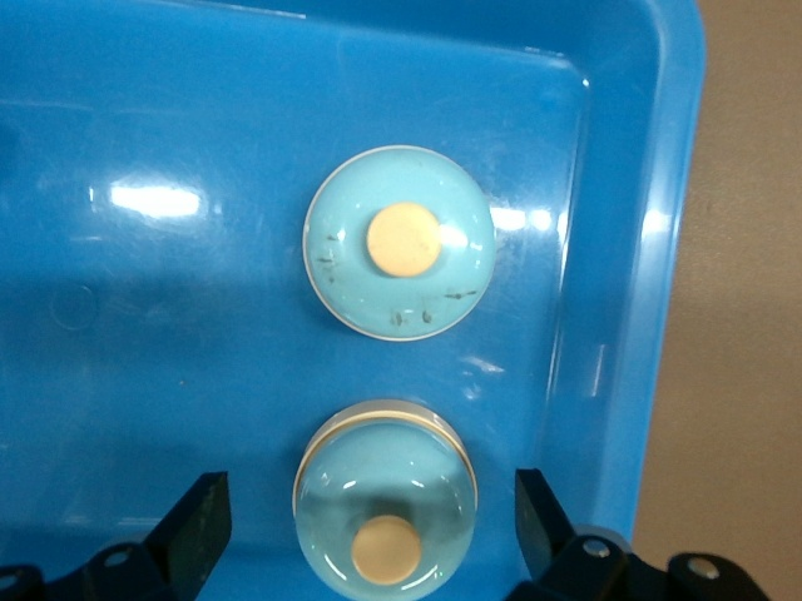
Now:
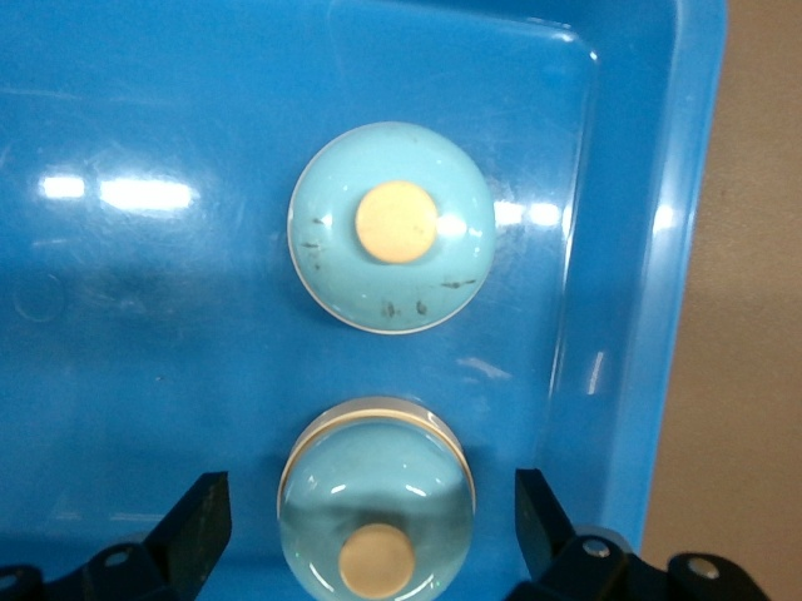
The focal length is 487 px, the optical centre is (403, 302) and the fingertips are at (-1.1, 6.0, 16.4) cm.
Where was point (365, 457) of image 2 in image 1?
[374, 455]
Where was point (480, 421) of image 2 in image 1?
[482, 422]
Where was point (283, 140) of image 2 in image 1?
[298, 161]
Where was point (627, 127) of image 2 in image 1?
[616, 148]
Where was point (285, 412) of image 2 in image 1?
[299, 413]
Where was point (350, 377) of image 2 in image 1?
[361, 380]
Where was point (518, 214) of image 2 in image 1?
[516, 228]
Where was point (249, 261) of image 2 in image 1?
[267, 273]
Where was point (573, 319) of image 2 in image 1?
[568, 327]
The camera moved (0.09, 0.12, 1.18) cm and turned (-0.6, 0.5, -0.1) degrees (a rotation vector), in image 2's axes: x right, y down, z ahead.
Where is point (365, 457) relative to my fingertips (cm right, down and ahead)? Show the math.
Same point in image 1: (374, 455)
Lens distortion: small
Without the rotation = (374, 455) rotated by (0.6, -0.5, 0.1) degrees = (370, 449)
Disparity in y = 449 - 457 = -8 px, too small to triangulate
Depth ≈ 13.9 cm
Right of the camera = (x - centre x) * depth / focal length = (365 - 403) * 13.9 / 487 = -1.1 cm
Down from the camera = (y - centre y) * depth / focal length = (457 - 302) * 13.9 / 487 = 4.4 cm
Offset = (right, down, depth) - fingertips = (-1.1, 4.4, 13.9) - (-1.1, 6.0, 16.4) = (0.0, -1.6, -2.5) cm
Would the fingertips close on that exact spot? no
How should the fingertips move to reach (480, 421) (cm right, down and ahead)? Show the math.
Same point in image 1: (482, 422)
Lens distortion: small
Without the rotation = (482, 422) rotated by (0.6, -0.5, 0.1) degrees = (477, 417)
Disparity in y = 417 - 421 = -4 px, too small to triangulate
Depth ≈ 16.8 cm
Right of the camera = (x - centre x) * depth / focal length = (480 - 403) * 16.8 / 487 = 2.7 cm
Down from the camera = (y - centre y) * depth / focal length = (421 - 302) * 16.8 / 487 = 4.1 cm
Offset = (right, down, depth) - fingertips = (2.7, 4.1, 16.8) - (-1.1, 6.0, 16.4) = (3.8, -1.9, 0.4) cm
Would the fingertips close on that exact spot? maybe
